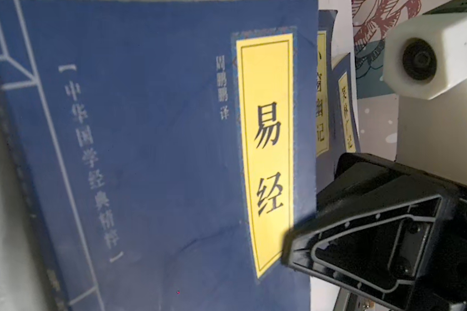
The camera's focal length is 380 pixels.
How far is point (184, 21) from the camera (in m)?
0.116
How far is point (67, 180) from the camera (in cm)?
9.2
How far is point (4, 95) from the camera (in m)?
0.079
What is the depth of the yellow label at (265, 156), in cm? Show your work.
Real size: about 9.3 cm
Edges: (264, 37), (266, 269)
Size in pixels = sqrt((266 - 264)^2 + (269 - 37)^2) = 232 px
Distance from the camera = focal length * real size / size in pixels = 380 * 9.3 / 232 = 15.2 cm
